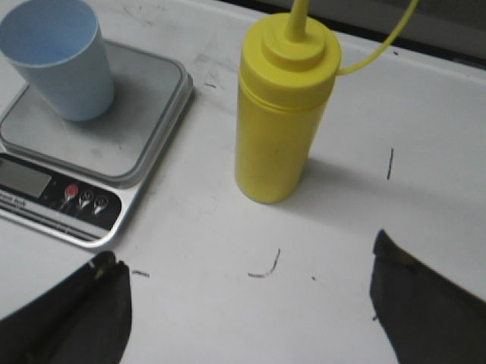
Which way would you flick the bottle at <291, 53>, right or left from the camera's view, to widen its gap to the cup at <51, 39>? right
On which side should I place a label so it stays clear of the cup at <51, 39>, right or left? right
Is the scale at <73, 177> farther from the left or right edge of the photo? right
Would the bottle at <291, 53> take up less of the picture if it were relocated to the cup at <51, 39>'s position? yes
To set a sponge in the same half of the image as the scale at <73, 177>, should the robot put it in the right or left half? left
